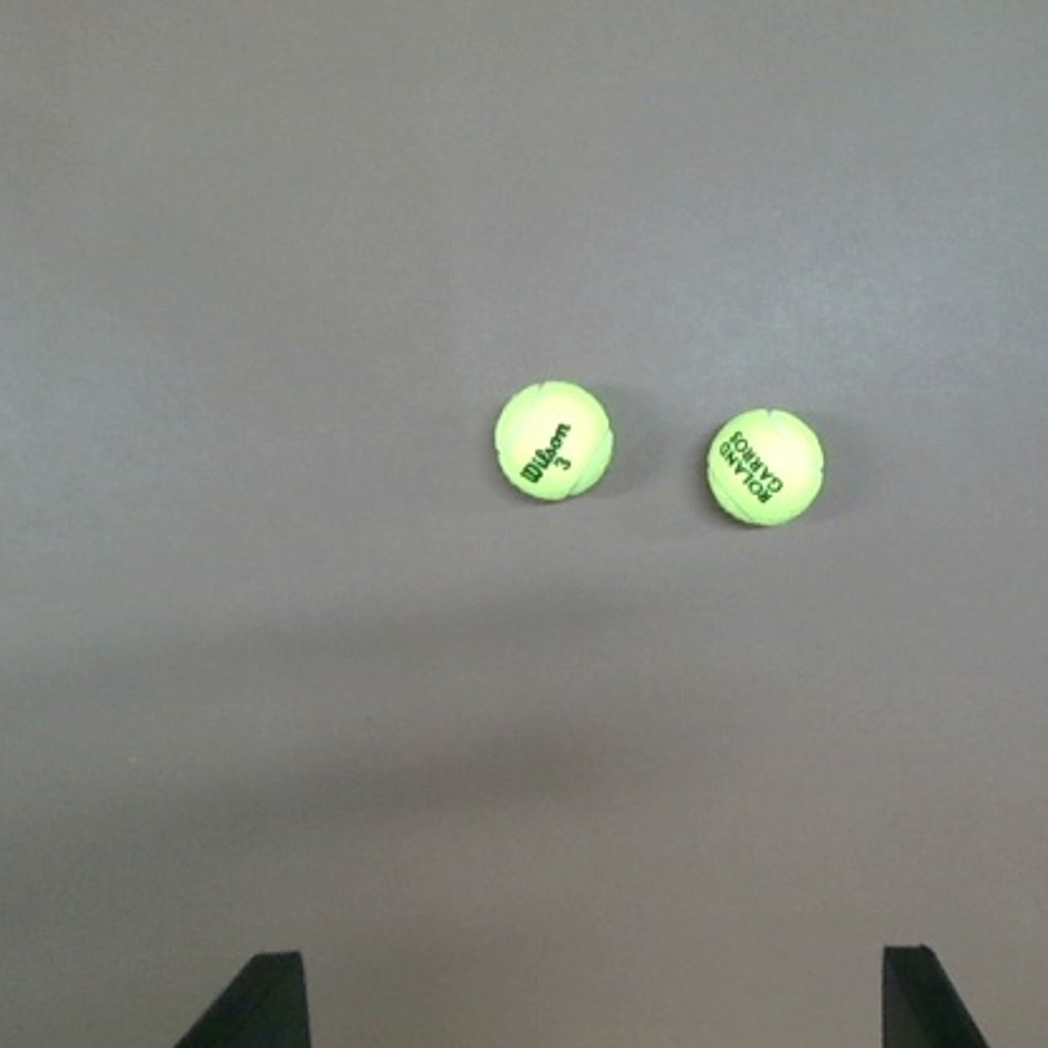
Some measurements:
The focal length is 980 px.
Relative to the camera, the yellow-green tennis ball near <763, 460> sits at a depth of 55.3 centimeters.
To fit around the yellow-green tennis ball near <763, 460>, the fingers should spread 6.5 centimeters.
